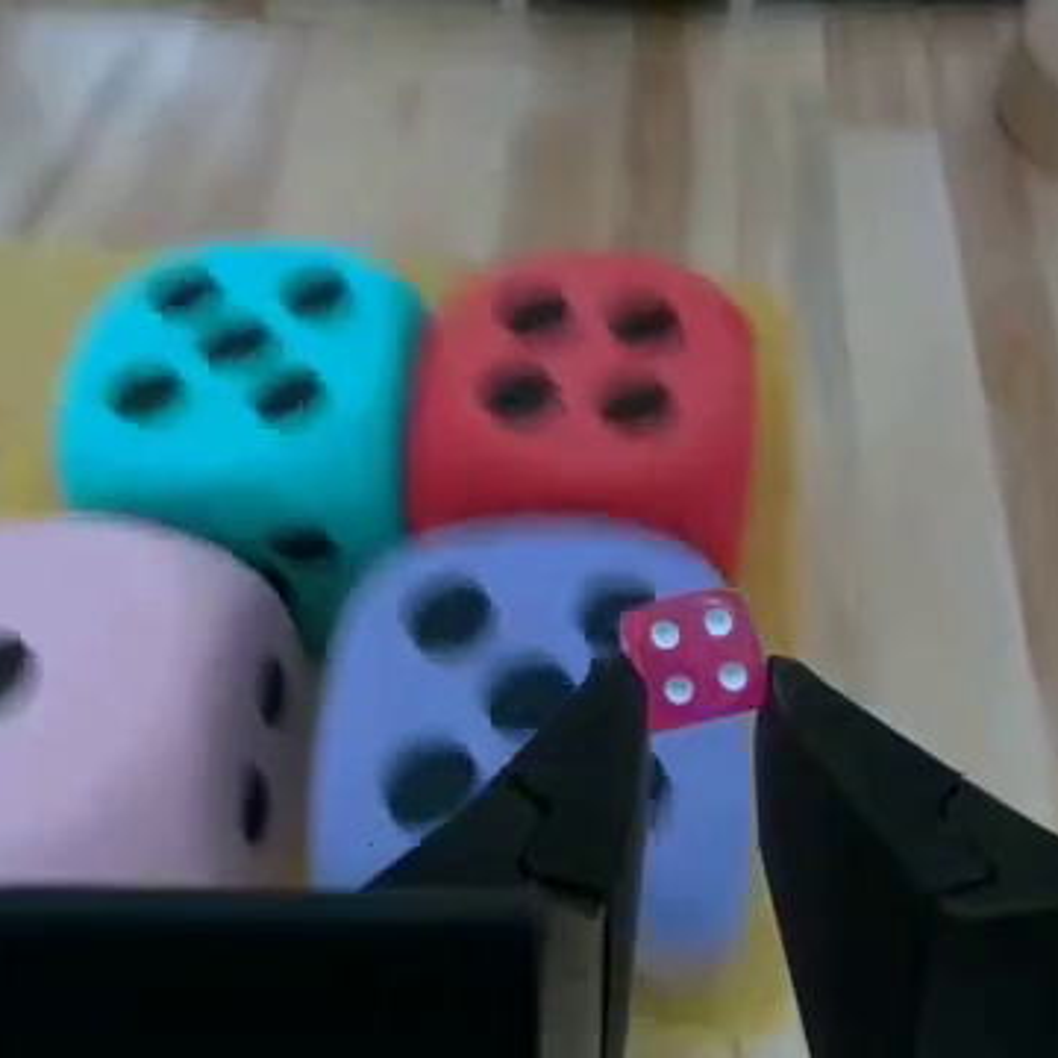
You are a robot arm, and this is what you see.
| deeper of the tiny red die at (695, 659) and the purple die at (506, 706) | the purple die |
| required jaw opening for the tiny red die at (695, 659) | 1.3 centimetres |
